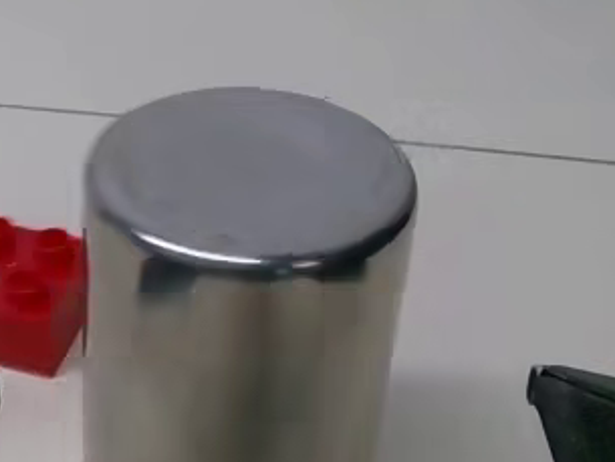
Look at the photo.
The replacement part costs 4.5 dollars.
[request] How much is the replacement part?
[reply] 4.5 dollars
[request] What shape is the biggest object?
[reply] A cylinder
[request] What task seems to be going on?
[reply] A gripper seems to be working with objects on a pale surface, perhaps about to pick one up.
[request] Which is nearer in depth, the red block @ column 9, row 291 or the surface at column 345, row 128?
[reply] The surface at column 345, row 128 is the nearer one.
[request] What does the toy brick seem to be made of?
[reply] It seems to be made of plastic.
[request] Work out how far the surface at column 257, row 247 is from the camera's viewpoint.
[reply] Its depth is about 10.6 cm.
